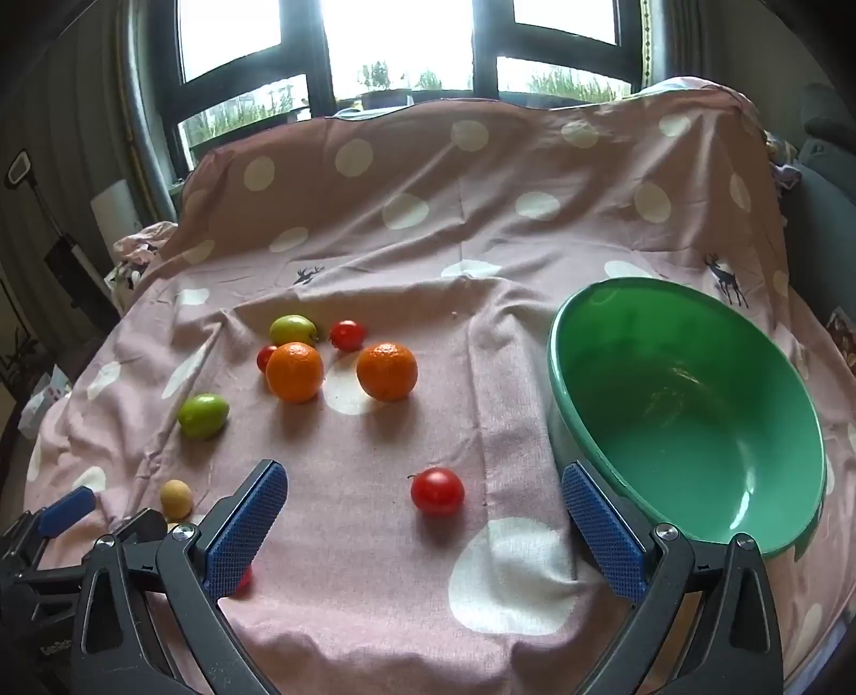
how wide is the red tomato seen at (435, 491), more than 5 cm?
No
How far into the scene is the spotted cloth, counting from the camera? In centimeters, please.
I'd say 40.9 cm.
Which would the camera see as farther away: the green bowl or the red tomato seen at (435, 491)?
That would be the green bowl.
What's the distance between the spotted cloth seen at (441, 225) and the green bowl seen at (694, 416)? In centimeters, please.
Best guess: 36.5 cm.
